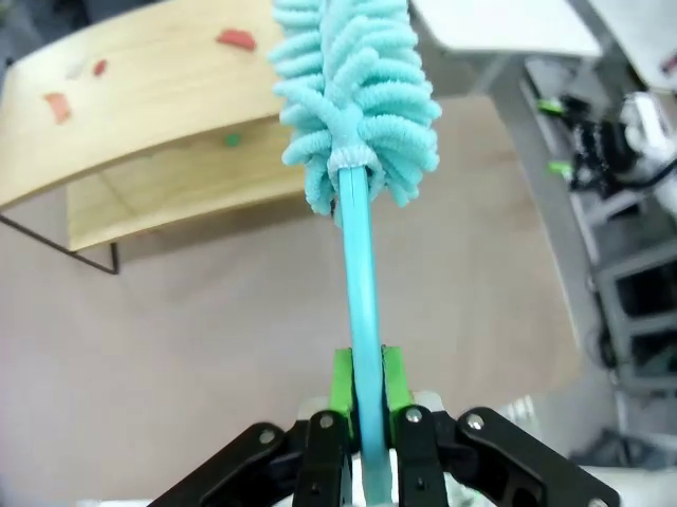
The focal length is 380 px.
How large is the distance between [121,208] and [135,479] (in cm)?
45.2

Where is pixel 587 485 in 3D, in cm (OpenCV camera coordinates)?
(5.8, 5.3, 6.6)

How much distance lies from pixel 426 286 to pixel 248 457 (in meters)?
0.58

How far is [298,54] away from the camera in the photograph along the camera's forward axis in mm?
121

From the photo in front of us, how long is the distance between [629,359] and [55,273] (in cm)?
226.8

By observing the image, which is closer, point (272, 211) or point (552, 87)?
point (272, 211)

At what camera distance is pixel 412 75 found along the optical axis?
4.57 inches

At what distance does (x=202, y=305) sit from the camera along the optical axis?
0.60 m

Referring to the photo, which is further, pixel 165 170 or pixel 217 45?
pixel 165 170

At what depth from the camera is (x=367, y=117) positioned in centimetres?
11.7

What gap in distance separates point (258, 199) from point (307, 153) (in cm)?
37.0

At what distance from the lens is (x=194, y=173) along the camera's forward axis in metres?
0.48

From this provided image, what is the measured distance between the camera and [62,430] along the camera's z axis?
0.51 meters

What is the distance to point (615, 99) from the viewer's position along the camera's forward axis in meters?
2.05

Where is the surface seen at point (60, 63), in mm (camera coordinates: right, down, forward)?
(-309, -216, 297)

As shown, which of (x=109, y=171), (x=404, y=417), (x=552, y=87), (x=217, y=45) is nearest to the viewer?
(x=404, y=417)

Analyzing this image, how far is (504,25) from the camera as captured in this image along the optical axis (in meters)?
0.83

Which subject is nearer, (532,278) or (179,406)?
(179,406)

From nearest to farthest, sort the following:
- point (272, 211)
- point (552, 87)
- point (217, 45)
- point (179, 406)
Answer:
point (217, 45) → point (179, 406) → point (272, 211) → point (552, 87)

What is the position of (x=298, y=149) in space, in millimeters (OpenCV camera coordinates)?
(-15, -37, 124)

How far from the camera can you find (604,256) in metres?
1.75

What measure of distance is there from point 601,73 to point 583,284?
1640mm

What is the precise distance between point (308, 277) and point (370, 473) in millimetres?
518
